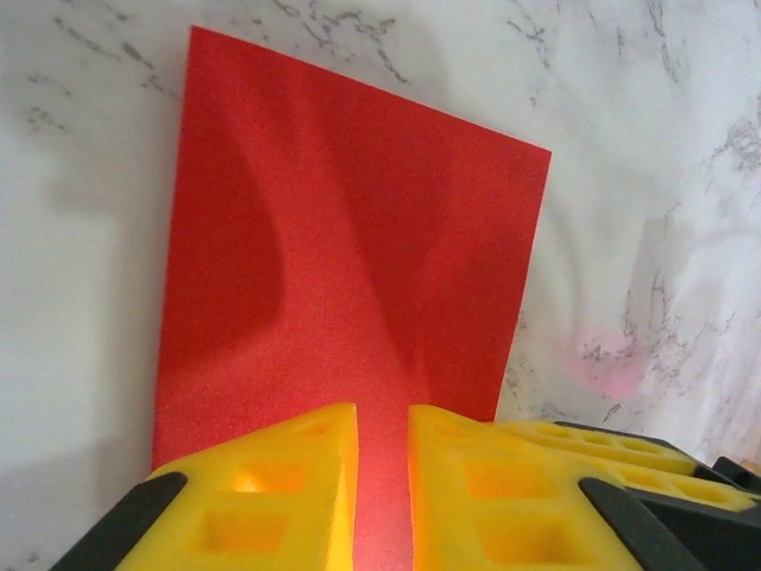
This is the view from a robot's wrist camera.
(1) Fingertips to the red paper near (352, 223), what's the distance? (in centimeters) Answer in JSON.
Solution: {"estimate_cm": 4.2}
